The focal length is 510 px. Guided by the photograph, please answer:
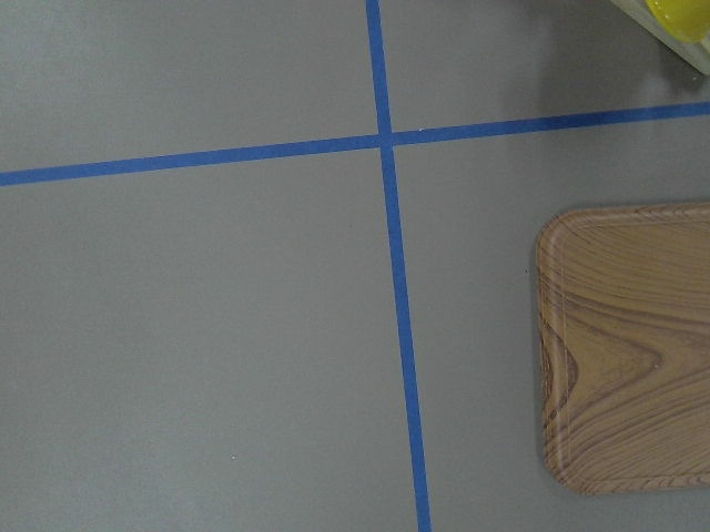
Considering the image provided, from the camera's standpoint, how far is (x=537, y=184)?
1.289ft

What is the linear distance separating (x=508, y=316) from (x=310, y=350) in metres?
0.155

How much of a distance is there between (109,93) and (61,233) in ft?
0.368

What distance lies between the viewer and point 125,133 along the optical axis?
389 millimetres

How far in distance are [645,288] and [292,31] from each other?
32.5cm

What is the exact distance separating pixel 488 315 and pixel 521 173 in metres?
0.111

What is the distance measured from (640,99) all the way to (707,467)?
284 mm

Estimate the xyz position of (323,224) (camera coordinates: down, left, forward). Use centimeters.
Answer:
(-3.4, 2.4, 39.3)

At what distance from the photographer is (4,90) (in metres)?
0.387

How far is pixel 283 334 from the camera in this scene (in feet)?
1.302

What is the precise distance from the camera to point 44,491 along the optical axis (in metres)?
0.402

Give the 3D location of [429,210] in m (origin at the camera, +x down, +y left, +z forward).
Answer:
(-0.045, -0.057, 0.393)

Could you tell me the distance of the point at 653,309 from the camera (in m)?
0.382

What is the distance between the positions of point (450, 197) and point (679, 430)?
245 mm

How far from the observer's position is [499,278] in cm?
39.6

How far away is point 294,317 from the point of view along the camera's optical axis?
15.60 inches

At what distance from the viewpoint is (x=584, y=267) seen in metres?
0.381

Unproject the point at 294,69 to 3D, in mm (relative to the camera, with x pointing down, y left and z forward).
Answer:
(-150, 46, 387)
